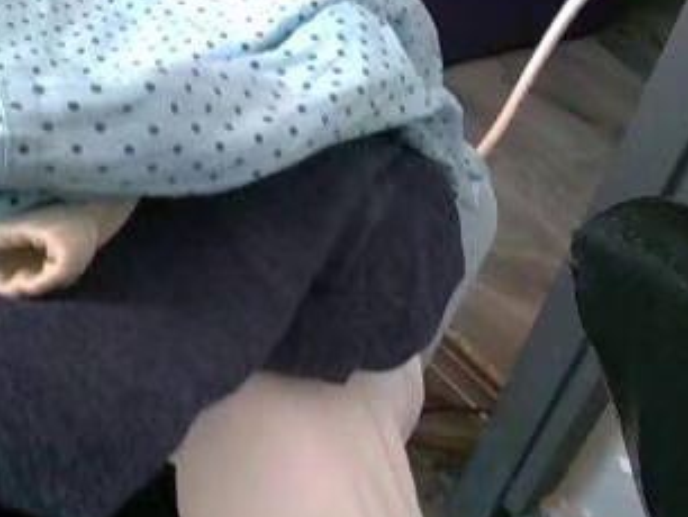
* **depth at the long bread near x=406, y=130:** Not in frame.
